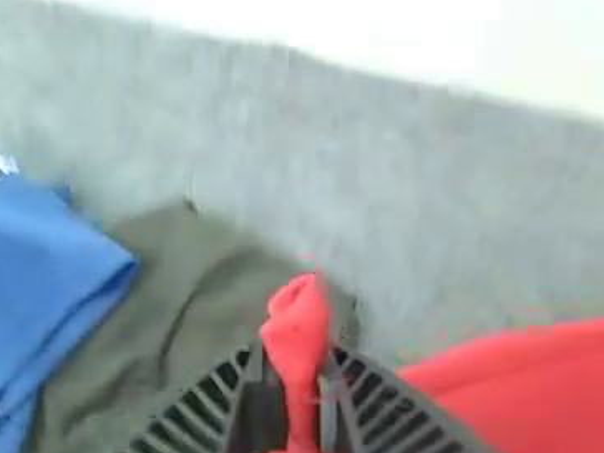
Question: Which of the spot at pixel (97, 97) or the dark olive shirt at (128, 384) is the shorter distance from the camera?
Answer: The dark olive shirt at (128, 384).

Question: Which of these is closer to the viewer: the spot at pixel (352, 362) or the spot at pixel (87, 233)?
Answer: The spot at pixel (352, 362).

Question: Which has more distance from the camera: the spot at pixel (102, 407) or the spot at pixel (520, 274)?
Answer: The spot at pixel (520, 274).

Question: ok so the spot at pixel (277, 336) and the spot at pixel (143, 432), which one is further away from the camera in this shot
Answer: The spot at pixel (277, 336).

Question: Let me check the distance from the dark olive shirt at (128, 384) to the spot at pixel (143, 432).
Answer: 27.6 cm.

